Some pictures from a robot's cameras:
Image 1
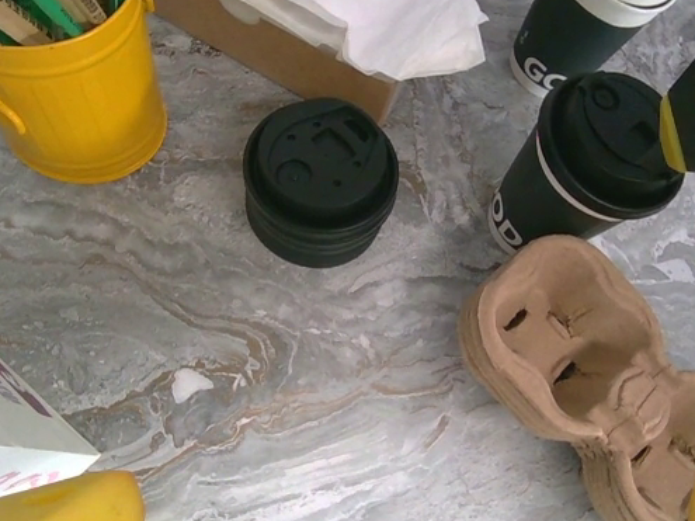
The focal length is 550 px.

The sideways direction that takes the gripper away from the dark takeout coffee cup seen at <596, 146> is left.
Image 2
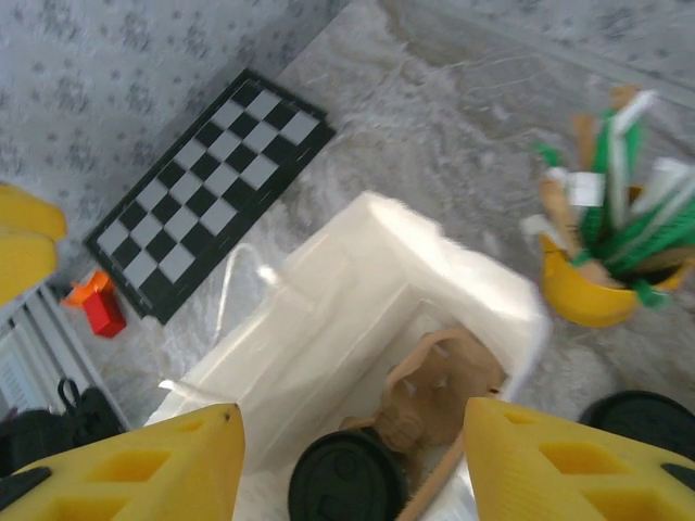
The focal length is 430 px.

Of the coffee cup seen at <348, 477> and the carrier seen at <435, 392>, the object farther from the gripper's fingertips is the carrier.
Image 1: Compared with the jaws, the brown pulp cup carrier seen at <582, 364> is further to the right in the image.
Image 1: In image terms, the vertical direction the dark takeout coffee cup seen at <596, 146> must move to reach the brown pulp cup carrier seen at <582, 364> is down.
